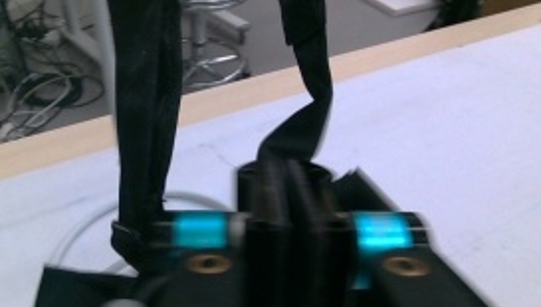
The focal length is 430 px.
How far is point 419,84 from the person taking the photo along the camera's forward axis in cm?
45.9

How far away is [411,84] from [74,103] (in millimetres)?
1238

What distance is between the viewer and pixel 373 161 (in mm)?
359

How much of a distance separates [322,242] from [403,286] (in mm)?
17

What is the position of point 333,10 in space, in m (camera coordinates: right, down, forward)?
(0.301, -0.688, 2.143)

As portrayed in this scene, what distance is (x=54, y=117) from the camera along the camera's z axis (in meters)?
1.33

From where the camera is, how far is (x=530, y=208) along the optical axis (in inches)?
13.16

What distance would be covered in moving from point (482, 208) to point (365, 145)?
101 millimetres

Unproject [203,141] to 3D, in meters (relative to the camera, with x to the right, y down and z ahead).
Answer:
(-0.057, -0.010, 0.358)

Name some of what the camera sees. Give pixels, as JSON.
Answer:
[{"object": "black strap", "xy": [308, 127]}]

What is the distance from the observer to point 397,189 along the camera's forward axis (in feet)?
1.10

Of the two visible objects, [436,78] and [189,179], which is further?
[436,78]

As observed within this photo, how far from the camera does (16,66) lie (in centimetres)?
137.9

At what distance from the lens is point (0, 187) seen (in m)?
0.30

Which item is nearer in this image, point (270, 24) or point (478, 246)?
point (478, 246)

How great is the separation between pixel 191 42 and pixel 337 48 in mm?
693

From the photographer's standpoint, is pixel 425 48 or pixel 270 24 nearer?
pixel 425 48

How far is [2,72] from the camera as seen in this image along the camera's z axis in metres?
1.36
